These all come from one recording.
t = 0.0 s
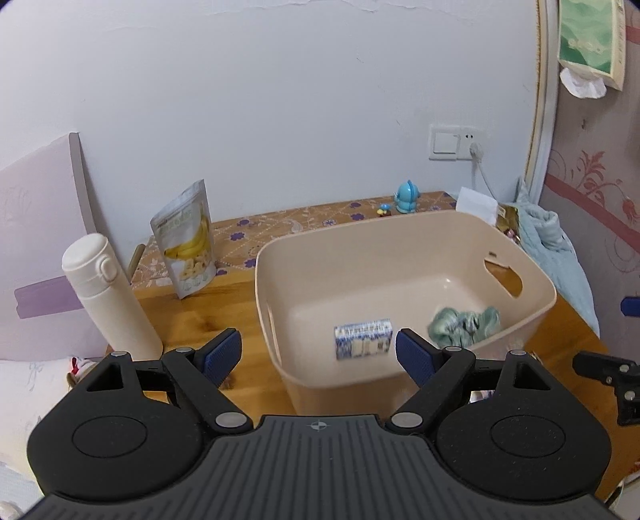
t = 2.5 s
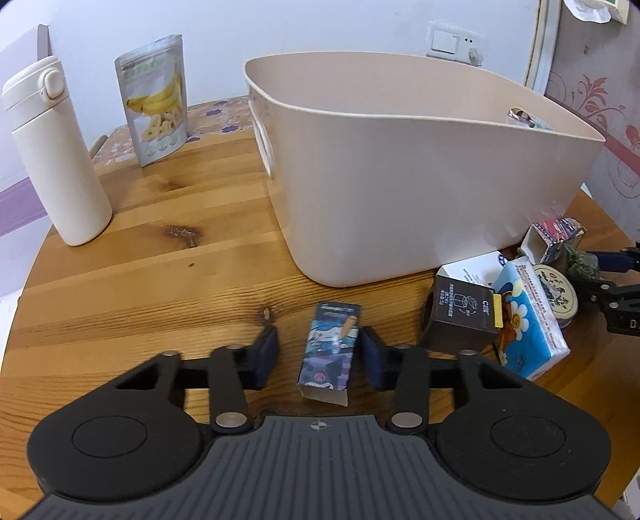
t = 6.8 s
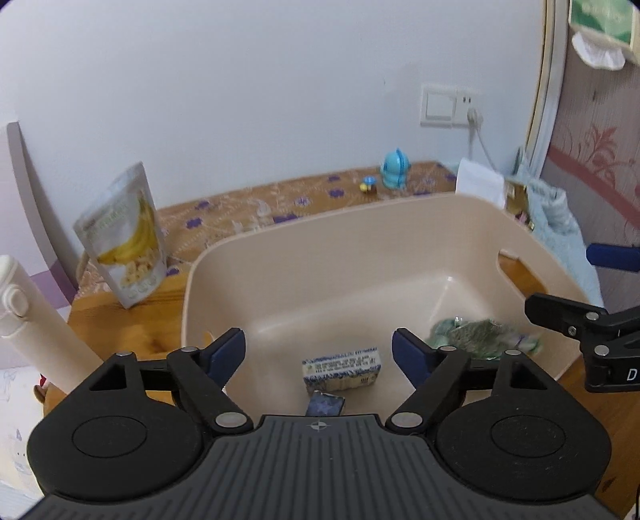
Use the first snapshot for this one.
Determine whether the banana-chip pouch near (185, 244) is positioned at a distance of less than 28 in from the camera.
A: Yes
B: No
A
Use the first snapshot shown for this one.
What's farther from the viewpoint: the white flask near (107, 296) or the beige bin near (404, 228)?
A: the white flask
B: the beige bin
B
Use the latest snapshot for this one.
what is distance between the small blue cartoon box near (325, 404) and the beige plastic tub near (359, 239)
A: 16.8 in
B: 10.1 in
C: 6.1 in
C
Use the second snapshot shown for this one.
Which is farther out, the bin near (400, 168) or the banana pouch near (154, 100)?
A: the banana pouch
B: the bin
A
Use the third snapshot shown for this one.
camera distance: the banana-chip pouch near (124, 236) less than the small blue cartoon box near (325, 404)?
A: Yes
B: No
B
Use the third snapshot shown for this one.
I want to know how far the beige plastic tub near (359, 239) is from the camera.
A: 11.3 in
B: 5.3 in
A
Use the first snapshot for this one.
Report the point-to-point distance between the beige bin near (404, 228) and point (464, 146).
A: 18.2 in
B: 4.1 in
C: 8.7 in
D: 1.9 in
A
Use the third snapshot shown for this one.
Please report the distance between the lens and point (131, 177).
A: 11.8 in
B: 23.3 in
A
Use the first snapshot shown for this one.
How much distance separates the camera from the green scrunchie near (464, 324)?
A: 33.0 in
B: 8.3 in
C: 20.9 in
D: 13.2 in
D
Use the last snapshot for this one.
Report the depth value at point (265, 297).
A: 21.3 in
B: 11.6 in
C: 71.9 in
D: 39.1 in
B
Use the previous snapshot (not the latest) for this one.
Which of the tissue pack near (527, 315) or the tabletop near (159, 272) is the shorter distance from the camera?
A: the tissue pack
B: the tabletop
A
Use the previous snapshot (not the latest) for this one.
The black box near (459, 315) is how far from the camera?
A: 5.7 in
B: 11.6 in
A
